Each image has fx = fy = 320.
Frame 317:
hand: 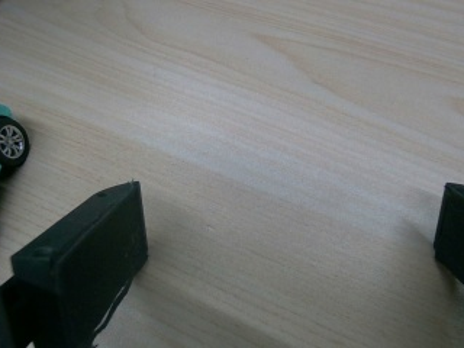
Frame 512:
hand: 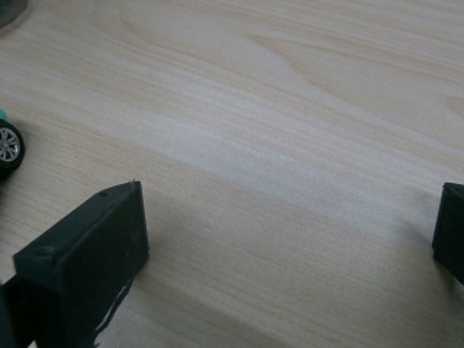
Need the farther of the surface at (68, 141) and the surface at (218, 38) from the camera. the surface at (218, 38)
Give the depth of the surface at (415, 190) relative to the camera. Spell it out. ten centimetres
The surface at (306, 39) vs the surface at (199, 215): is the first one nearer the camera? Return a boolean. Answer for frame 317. false
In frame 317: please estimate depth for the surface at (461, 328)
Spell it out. eight centimetres
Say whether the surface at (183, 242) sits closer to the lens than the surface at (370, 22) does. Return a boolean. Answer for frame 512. true
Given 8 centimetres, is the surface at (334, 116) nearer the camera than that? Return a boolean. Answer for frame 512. false
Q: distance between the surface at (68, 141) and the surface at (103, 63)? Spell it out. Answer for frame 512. four centimetres
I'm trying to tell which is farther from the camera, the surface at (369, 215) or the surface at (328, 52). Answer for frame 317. the surface at (328, 52)
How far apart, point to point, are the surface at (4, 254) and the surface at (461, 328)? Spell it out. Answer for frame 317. fourteen centimetres
